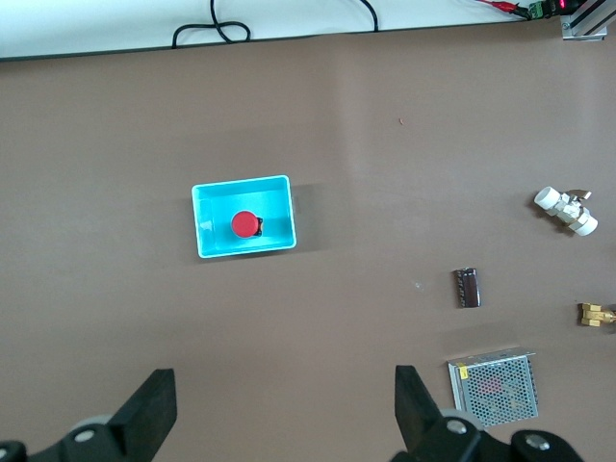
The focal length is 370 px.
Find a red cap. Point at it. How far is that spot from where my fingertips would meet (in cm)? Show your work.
Where the fingertips would meet: at (287, 376), depth ≈ 16.4 cm
Red cap: at (244, 223), depth ≈ 54.1 cm
Ahead = object depth - fingertip depth = 54.1 - 16.4 = 37.7 cm
Right of the fingertips ≈ -8.5 cm
Down from the fingertips ≈ -7.9 cm
Straight-line distance = √(ahead² + right² + down²) = √(37.7² + (-8.5)² + (-7.9)²) = 39.4 cm
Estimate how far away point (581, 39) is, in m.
0.63
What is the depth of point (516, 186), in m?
0.62
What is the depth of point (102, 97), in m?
0.62
